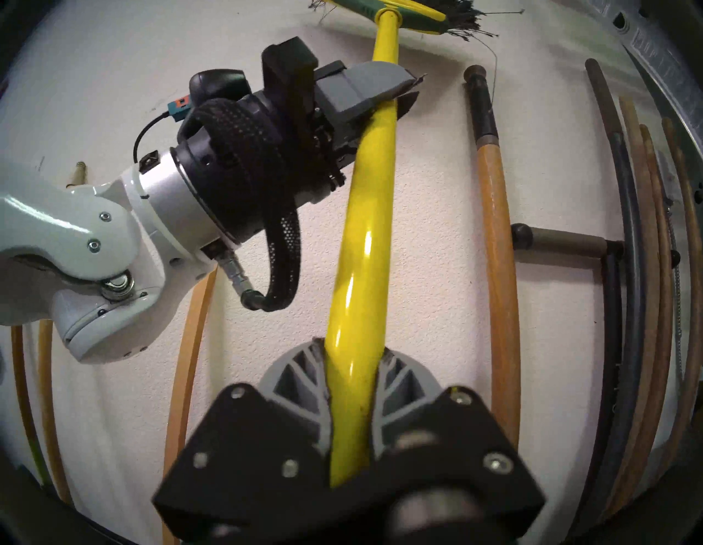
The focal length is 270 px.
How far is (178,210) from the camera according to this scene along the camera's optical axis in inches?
5.19

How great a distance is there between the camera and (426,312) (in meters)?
0.382

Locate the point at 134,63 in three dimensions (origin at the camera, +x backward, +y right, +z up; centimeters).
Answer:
(-50.0, -51.8, 49.4)

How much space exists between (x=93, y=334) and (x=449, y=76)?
61.2 cm

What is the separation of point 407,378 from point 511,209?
416 millimetres

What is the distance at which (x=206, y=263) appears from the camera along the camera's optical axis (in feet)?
0.522

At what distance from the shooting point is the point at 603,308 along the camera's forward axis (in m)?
0.370

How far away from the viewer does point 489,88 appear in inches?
17.66

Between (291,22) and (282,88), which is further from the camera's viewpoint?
(291,22)

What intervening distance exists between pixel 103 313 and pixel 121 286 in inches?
0.67

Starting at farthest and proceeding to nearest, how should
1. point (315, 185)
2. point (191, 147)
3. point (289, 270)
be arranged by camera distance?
point (315, 185)
point (191, 147)
point (289, 270)

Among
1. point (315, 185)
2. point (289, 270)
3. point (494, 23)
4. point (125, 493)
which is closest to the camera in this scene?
point (289, 270)

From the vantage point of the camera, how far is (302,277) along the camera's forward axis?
39.6cm

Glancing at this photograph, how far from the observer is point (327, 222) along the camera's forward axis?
41.1 cm

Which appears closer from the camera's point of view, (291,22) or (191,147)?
(191,147)

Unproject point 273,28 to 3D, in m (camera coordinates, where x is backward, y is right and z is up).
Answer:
(-0.494, -0.159, 0.512)

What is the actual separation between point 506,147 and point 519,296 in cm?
25.4

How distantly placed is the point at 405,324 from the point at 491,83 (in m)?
0.480

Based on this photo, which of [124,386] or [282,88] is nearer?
[282,88]

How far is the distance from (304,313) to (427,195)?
0.262 meters

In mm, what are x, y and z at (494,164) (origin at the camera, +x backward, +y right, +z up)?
(-363, 211, 148)

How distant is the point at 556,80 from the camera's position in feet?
1.483

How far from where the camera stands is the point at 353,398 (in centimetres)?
10.1
